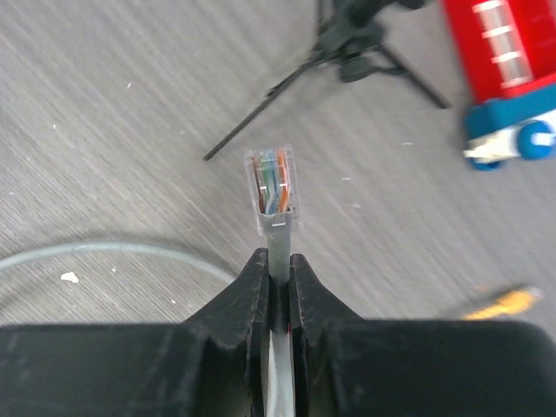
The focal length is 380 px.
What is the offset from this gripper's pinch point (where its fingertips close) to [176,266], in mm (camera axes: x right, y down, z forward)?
(-70, 20, 111)

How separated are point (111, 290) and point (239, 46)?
0.186 m

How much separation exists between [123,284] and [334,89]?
0.201m

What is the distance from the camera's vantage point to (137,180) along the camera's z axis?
0.251m

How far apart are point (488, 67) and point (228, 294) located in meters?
0.274

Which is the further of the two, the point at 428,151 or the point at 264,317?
the point at 428,151

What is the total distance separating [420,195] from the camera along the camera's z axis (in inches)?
11.66

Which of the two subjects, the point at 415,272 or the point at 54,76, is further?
the point at 415,272

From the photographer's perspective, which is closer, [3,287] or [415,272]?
[3,287]

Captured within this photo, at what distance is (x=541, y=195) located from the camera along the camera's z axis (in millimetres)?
322

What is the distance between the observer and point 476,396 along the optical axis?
30 millimetres

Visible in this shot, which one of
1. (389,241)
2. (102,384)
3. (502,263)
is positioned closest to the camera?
(102,384)

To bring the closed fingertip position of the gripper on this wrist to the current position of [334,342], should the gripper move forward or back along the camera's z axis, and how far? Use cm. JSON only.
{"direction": "back", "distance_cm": 11.6}

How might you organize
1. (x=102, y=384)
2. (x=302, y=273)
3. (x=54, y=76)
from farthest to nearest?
(x=54, y=76)
(x=302, y=273)
(x=102, y=384)

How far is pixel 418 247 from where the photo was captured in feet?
0.981

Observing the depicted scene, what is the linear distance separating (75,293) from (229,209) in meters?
0.114

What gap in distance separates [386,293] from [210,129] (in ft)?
0.601

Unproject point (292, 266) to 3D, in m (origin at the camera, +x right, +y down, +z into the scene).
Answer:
(0.005, 0.018, 0.118)

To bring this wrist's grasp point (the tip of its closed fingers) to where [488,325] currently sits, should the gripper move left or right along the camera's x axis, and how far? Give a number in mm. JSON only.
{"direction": "right", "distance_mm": 19}

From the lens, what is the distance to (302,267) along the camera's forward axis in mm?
119

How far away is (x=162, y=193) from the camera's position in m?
0.255

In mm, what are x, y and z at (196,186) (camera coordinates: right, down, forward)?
(-55, -15, 259)

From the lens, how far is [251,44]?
0.261 meters

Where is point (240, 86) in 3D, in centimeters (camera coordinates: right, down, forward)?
(-2.6, -8.4, 26.1)

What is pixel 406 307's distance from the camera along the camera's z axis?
0.985ft

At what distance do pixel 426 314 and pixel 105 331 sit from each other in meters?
0.313

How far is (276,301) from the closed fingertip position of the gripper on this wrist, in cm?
5.8
